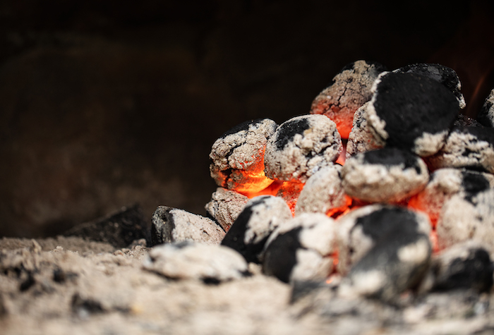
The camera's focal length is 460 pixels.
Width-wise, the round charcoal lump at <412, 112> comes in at 5 centimeters.
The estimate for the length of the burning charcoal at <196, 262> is 5 centimeters.
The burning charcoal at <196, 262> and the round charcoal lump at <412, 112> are 15 centimeters apart.
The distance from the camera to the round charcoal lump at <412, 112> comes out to 27 centimeters.
